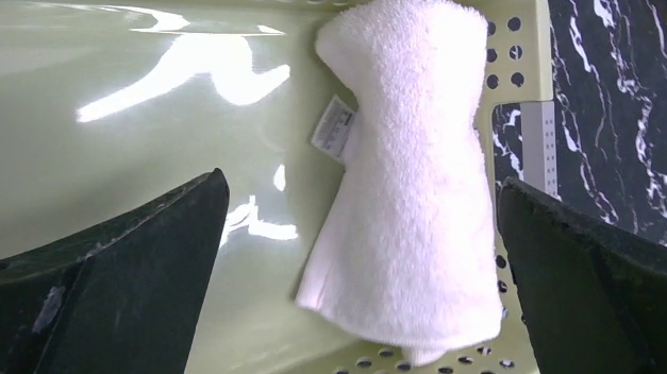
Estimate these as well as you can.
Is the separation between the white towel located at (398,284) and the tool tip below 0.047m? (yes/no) no
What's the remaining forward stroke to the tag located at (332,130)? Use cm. 8.4cm from the fingertips.
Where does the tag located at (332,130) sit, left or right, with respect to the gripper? Should be left.
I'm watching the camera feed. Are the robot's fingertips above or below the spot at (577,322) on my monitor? The robot's fingertips appear above the spot at (577,322) in the photo.
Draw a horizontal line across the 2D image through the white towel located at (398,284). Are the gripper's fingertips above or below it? In the 2D image, the gripper's fingertips are above the white towel located at (398,284).
